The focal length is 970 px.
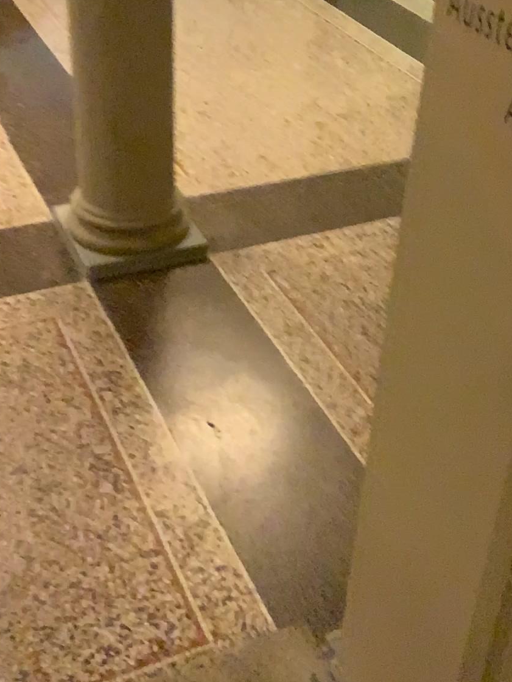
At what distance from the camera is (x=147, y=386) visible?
3.46 meters

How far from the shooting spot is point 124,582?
9.12ft

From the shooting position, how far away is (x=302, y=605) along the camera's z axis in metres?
2.73

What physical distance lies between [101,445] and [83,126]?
4.47ft

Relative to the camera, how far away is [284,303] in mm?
3900

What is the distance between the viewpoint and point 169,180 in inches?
160

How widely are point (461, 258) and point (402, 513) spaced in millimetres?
559

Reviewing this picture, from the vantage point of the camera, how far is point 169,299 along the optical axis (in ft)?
12.8

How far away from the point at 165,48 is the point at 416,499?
244 cm

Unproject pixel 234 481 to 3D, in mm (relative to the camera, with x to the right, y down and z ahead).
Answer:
(-69, 440, 3113)

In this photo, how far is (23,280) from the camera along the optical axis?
3.92 meters

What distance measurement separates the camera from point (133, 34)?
360cm

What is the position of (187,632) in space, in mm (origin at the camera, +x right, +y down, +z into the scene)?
(-177, 762, 2639)

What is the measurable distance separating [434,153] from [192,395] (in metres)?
2.08

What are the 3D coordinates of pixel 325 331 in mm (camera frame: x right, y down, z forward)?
(266, -38, 3738)

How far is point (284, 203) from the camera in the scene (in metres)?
4.51
